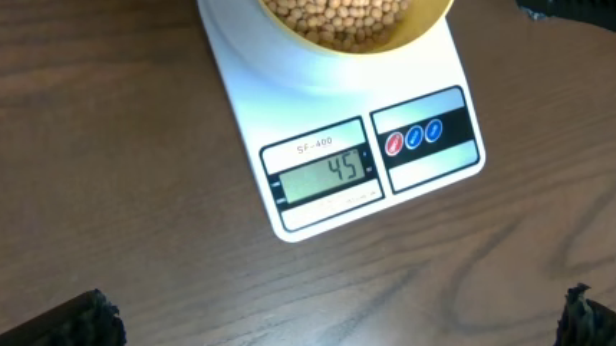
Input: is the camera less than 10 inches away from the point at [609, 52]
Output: no
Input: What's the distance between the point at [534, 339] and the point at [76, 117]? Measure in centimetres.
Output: I get 34.0 centimetres.
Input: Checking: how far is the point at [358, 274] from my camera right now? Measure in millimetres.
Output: It's 309 millimetres away.
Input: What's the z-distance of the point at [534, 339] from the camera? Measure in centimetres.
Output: Maybe 32.6 centimetres.
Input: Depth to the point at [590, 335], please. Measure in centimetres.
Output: 8.5 centimetres from the camera.
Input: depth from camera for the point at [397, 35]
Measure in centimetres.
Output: 26.7 centimetres or so.
